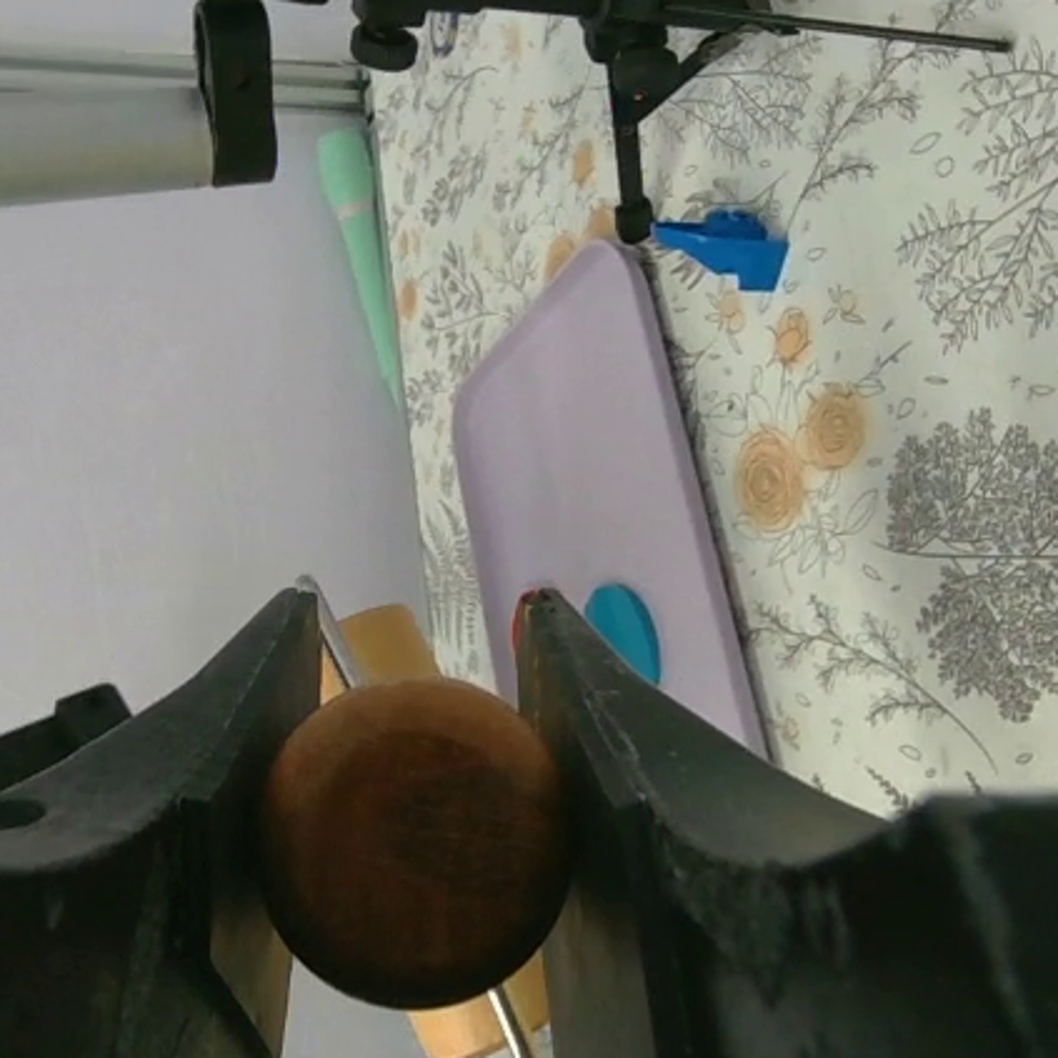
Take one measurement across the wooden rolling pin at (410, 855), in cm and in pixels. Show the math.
Real size: about 2.7 cm
Edges: (308, 966), (529, 728)
Size in the image = sqrt((529 - 308)^2 + (966 - 728)^2) = 325 px
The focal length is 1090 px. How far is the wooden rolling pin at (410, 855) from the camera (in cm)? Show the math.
Depth = focal length * real size / size in the image = 1090 * 2.7 / 325 = 9.1 cm
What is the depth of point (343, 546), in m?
0.847
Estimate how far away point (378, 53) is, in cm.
34.3
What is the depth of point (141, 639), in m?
0.785
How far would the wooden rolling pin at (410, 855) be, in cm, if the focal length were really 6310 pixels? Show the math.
Depth = focal length * real size / size in the image = 6310 * 2.7 / 325 = 52.4 cm
